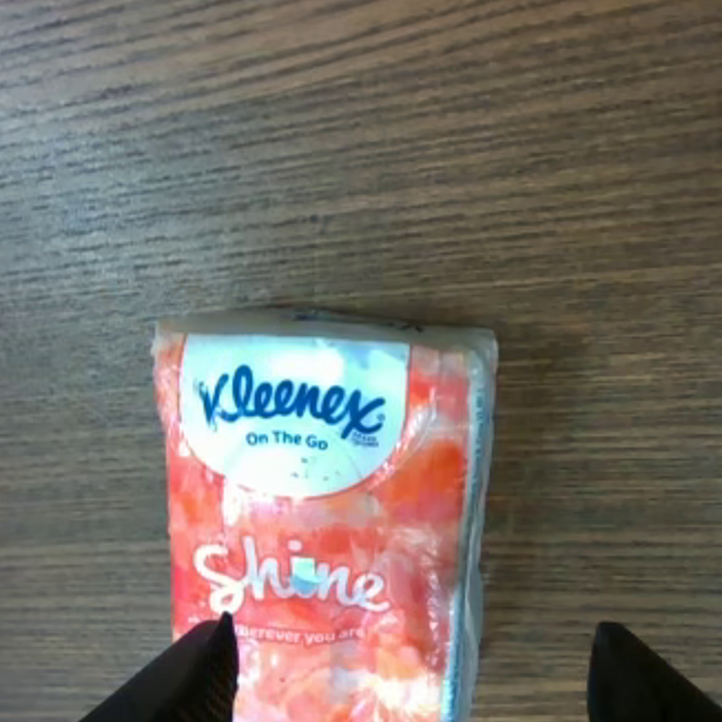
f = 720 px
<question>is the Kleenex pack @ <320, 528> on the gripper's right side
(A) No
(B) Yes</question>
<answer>(A) No</answer>
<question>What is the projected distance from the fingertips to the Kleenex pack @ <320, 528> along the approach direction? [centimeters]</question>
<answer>2.4 centimeters</answer>
